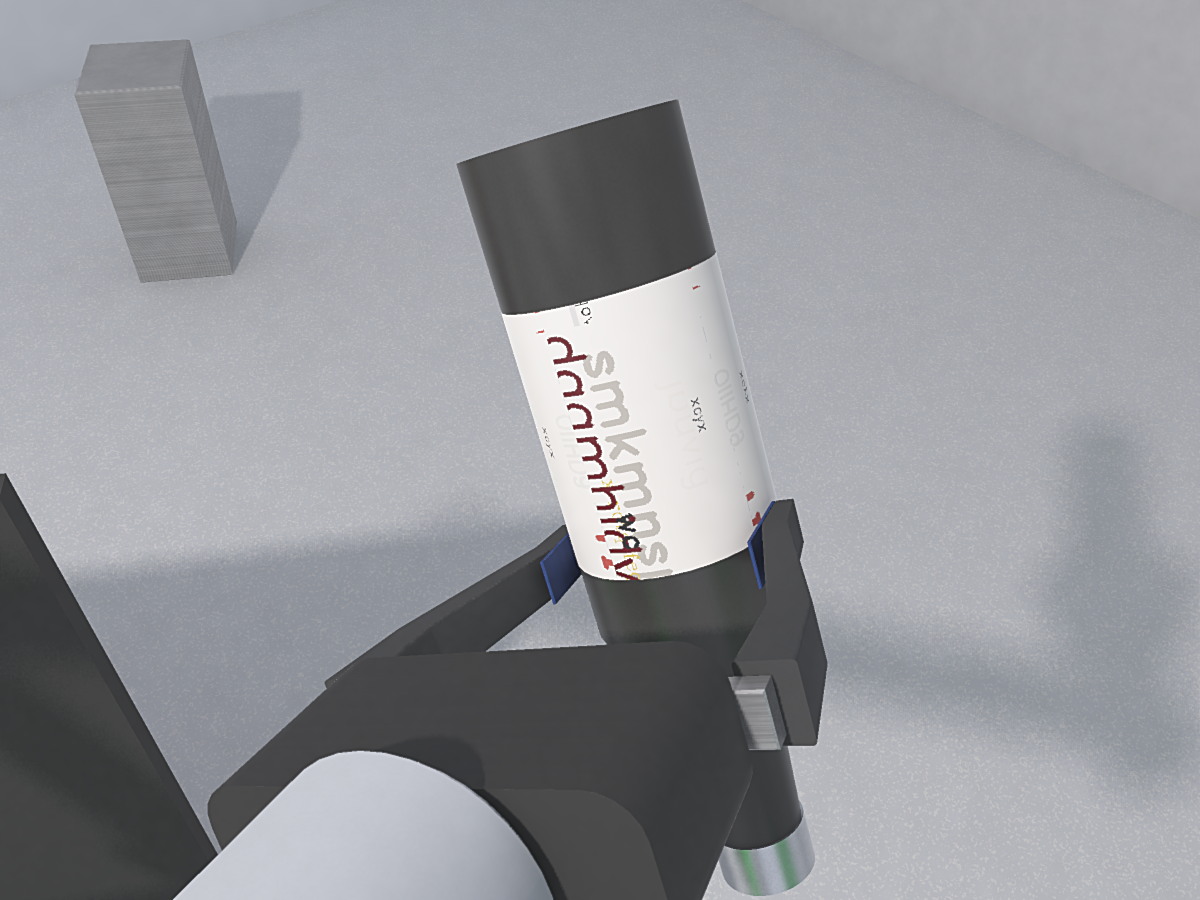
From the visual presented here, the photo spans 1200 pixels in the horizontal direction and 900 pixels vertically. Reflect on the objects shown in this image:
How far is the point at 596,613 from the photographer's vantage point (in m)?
0.304

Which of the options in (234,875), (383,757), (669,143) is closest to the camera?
(234,875)

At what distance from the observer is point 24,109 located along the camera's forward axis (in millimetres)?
2689

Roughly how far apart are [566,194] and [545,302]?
0.089 feet

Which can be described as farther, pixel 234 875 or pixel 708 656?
pixel 708 656

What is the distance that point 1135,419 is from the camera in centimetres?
201.0

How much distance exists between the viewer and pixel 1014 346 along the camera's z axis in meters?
2.149

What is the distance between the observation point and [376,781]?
0.168m

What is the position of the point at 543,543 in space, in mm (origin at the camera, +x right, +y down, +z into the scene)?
(-17, 27, 312)

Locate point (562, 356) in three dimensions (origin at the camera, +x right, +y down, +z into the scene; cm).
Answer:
(-0.9, -2.3, 26.8)

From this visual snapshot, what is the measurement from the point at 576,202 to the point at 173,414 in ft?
6.128

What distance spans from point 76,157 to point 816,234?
1754 millimetres

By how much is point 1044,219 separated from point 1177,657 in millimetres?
1193

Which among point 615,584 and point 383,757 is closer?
point 383,757

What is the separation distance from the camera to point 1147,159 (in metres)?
2.512

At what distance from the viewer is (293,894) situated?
0.481 ft

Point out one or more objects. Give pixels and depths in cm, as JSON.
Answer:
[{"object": "bottle", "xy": [642, 408], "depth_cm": 26.7}]

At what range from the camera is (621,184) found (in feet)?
0.834
